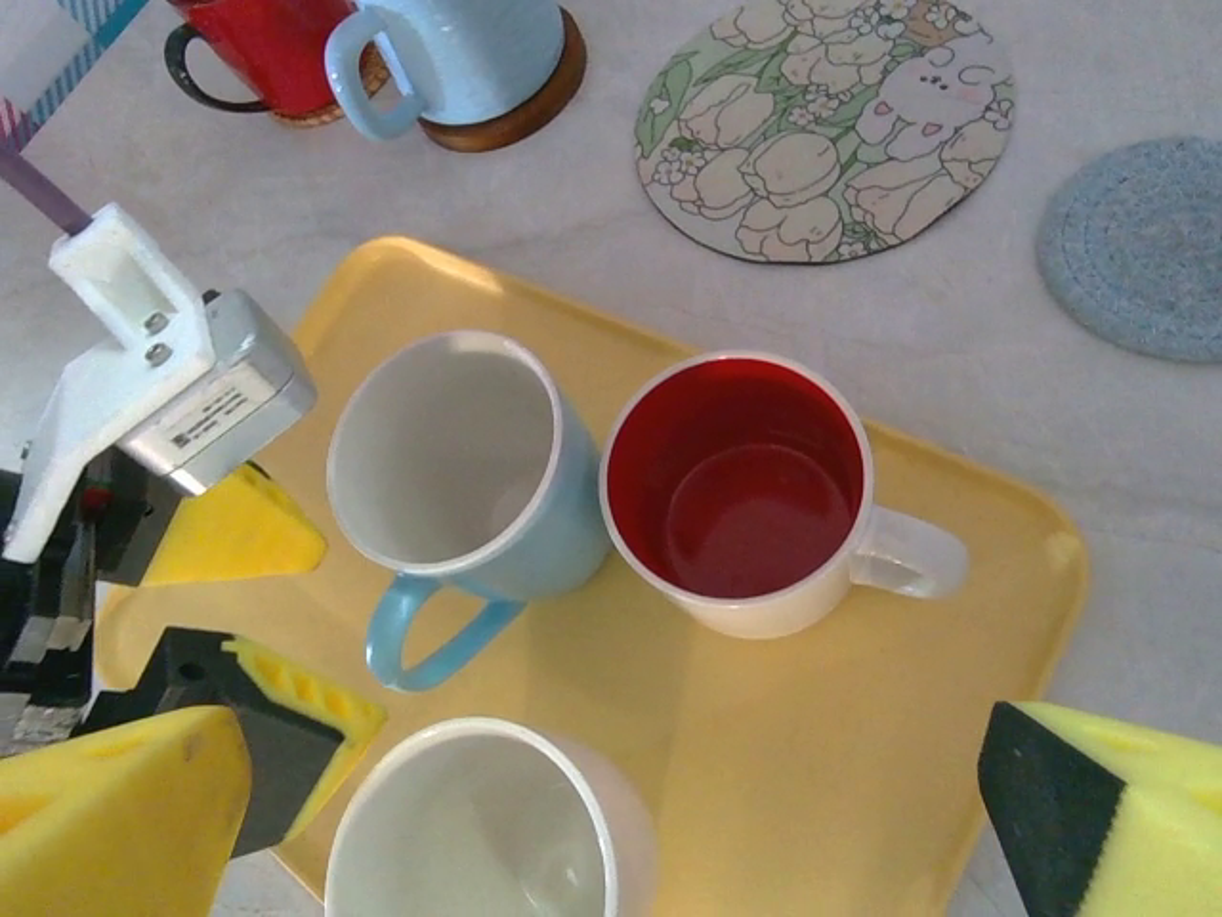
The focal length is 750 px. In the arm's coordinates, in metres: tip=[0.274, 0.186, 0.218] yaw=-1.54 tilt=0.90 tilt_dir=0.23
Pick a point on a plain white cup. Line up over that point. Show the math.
Plain white cup: pixel (480, 841)
Where the gripper would land: (747, 775)
Gap right in the picture ≈ -0.090 m
Gap up in the picture ≈ -0.021 m
Picture right, in the arm's axes = (cos(yaw), sin(yaw)) = (cos(-1.54), sin(-1.54)) = (0.031, -1.000)
Picture up, in the arm's axes = (-sin(yaw), cos(yaw)) = (1.000, 0.031)
Move = gap right * picture right + gap up * picture up = -0.090 * (0.031, -1.000) + (-0.021) * (1.000, 0.031) = (-0.024, 0.089) m
Goal = tip + move = (0.274, 0.186) + (-0.024, 0.089) = (0.250, 0.275) m
Length of the move = sqrt((-0.024)^2 + 0.089^2) = 0.092 m
Lined up to begin with (within 0.02 m)? 0.092 >= 0.02, so no
